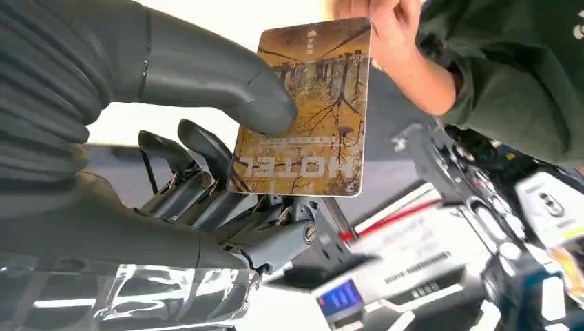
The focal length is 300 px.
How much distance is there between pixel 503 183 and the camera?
161.1 centimetres

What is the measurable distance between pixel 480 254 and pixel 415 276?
5.080 feet

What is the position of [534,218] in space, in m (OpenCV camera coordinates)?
(1.214, 0.254, 1.477)

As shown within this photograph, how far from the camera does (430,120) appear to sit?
3470 millimetres

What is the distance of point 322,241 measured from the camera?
4.279 ft

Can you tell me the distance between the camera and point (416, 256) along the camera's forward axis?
7200mm

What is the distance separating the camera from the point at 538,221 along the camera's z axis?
4.814 ft

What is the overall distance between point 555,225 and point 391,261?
6.625 meters

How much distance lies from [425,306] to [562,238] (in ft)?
21.360

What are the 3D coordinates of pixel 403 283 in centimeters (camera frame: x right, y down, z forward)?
(277.7, 286.3, 738.5)

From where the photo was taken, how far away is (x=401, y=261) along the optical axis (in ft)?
24.351

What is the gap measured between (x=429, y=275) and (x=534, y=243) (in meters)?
6.247

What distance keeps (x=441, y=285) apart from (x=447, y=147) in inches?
243.37

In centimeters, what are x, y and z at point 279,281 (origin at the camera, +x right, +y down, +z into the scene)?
(-5.2, 47.2, 124.4)

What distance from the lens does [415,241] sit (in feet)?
23.679

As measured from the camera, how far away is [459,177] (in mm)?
1792

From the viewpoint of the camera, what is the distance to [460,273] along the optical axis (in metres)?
6.605
